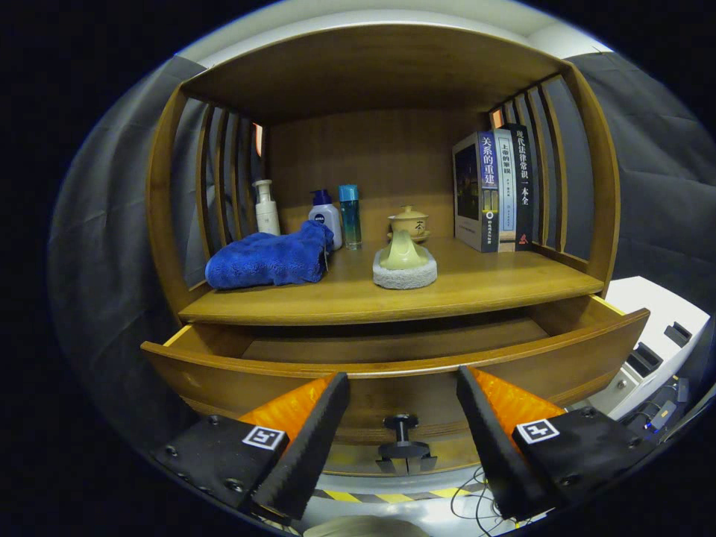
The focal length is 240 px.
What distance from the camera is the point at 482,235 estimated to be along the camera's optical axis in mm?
360

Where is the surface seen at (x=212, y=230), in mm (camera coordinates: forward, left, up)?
(340, 237, 72)

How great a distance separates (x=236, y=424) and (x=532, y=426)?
0.369 ft

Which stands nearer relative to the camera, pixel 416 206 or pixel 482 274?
pixel 482 274

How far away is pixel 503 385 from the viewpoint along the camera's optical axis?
0.099 meters

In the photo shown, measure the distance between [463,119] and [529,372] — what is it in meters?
0.595

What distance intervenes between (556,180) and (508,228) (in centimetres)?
13.0

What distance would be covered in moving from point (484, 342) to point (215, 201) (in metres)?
0.490

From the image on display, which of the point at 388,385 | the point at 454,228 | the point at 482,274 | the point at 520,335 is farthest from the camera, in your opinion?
the point at 454,228

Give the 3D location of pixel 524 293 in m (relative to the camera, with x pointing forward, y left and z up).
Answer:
(0.204, -0.166, -0.028)

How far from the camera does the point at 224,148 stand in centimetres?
34.6

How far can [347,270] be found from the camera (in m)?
0.351

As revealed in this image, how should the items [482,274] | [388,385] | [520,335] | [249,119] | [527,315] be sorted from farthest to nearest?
[249,119]
[527,315]
[520,335]
[482,274]
[388,385]

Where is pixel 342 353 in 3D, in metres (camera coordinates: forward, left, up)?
(0.337, 0.026, -0.140)

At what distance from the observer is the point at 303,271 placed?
296 mm

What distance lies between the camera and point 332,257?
0.438m

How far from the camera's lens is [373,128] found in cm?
47.2

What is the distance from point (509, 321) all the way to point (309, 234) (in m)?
0.353

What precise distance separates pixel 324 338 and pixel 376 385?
24.9 centimetres

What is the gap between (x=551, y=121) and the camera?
0.211 metres

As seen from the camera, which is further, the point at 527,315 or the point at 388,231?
the point at 388,231

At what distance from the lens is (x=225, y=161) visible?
35.2cm

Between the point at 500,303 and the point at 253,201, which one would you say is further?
the point at 253,201
